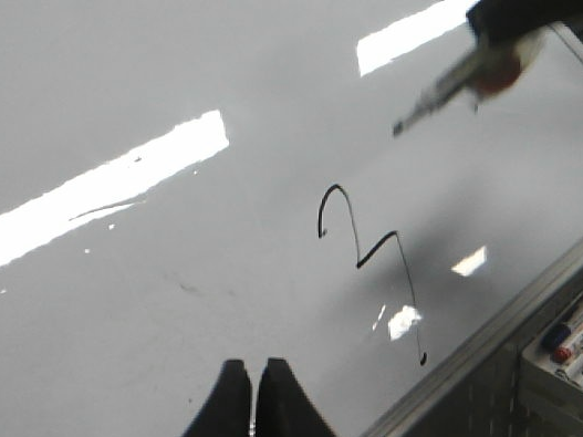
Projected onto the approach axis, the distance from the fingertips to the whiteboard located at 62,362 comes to 18.3 centimetres.
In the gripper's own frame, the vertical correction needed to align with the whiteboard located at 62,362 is 10.8 centimetres down.
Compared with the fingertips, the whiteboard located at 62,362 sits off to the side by 11.0 centimetres to the left.
